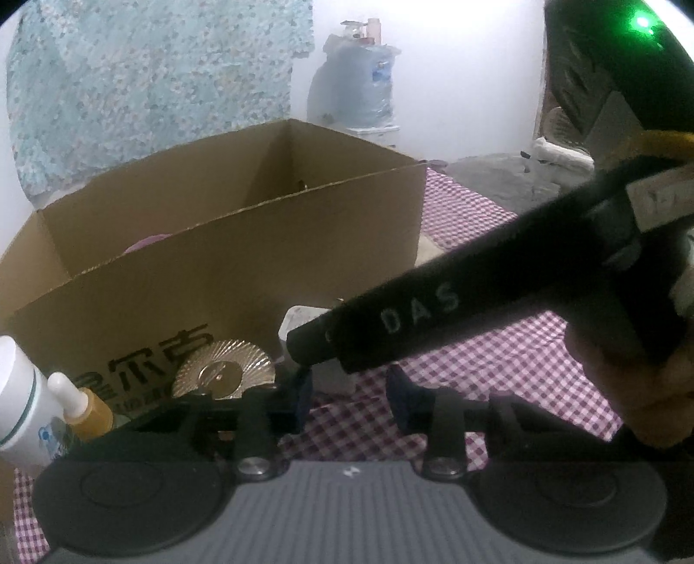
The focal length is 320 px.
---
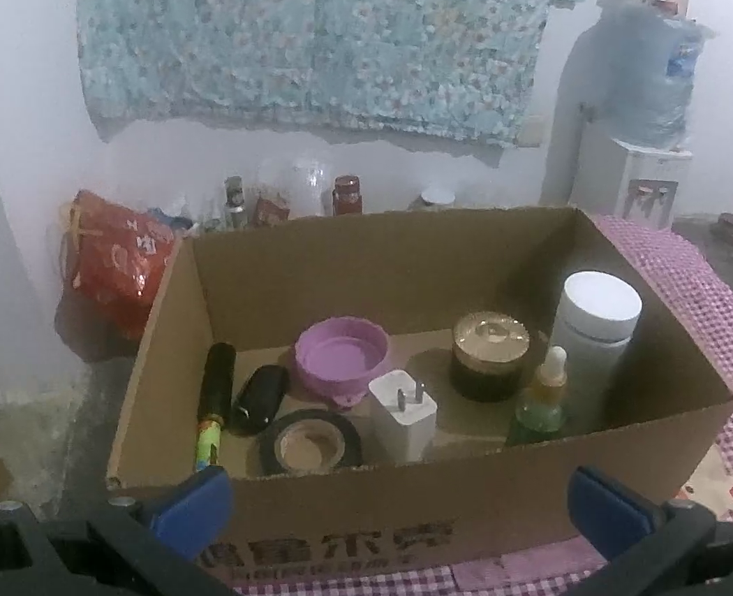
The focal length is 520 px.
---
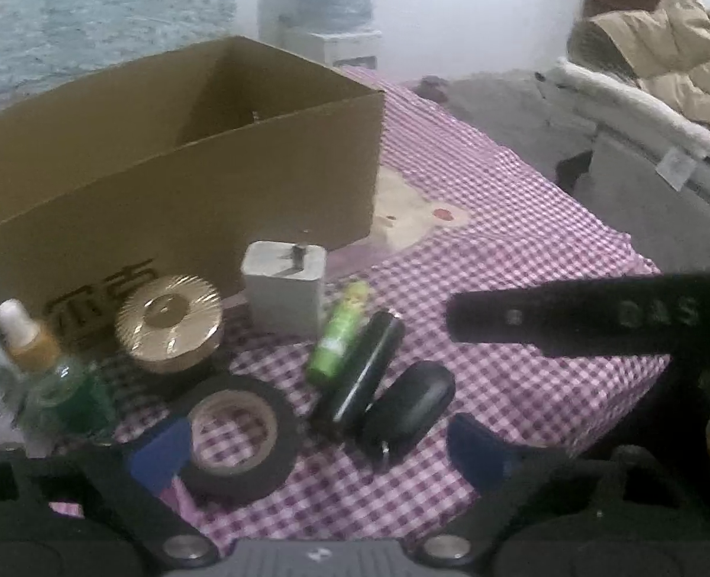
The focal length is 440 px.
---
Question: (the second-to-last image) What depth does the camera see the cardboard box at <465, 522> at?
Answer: 0.241 metres.

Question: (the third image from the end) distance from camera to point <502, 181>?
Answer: 1.840 metres.

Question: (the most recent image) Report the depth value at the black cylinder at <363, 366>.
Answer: 0.235 metres.

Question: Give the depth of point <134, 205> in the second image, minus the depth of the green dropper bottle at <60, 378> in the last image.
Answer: 1.300 metres.

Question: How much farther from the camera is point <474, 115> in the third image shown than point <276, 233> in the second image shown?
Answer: 1.366 metres.

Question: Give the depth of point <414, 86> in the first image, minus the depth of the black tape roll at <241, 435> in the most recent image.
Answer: 1.288 metres.

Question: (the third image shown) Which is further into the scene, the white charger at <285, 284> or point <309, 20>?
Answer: Point <309, 20>.

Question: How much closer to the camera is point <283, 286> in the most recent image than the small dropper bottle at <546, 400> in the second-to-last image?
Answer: 0.048 metres.

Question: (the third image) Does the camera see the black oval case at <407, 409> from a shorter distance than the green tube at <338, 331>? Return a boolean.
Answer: True

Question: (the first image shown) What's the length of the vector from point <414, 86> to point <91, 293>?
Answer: 1.873 metres.

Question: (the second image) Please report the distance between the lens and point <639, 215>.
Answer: 1.403 metres.

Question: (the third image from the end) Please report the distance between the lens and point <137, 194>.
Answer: 0.295 metres.

